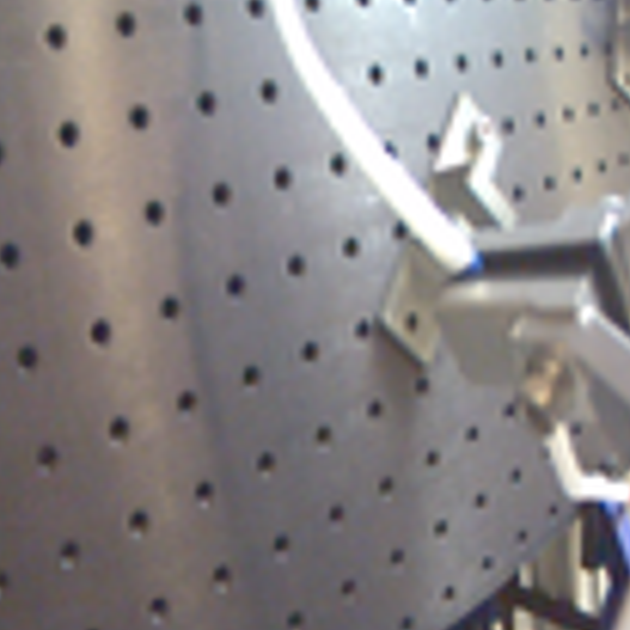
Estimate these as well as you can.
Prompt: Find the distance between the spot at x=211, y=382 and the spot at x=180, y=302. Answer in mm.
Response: 23

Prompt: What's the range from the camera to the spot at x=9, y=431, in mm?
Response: 183

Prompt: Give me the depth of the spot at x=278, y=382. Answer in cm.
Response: 23.1

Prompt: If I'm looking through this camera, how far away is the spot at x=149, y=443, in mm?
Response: 207

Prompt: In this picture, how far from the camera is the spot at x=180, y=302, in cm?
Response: 21.2

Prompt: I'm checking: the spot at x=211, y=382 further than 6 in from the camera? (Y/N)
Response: Y

